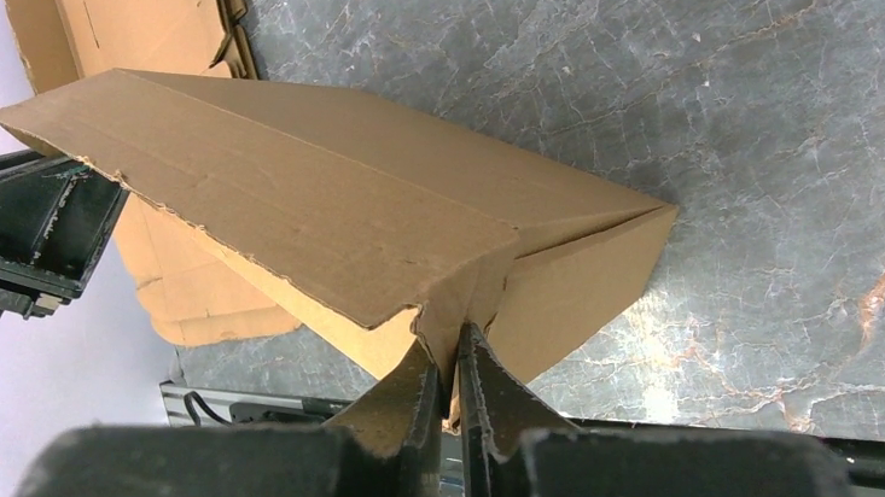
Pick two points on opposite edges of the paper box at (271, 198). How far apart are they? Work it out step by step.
True size ~ 29.9 cm
Endpoints: (18, 105), (607, 321)
Size in the image = sqrt((607 - 18)**2 + (321 - 105)**2) = 627 px
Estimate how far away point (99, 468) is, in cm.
3.2
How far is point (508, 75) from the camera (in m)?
0.336
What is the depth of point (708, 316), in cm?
29.4
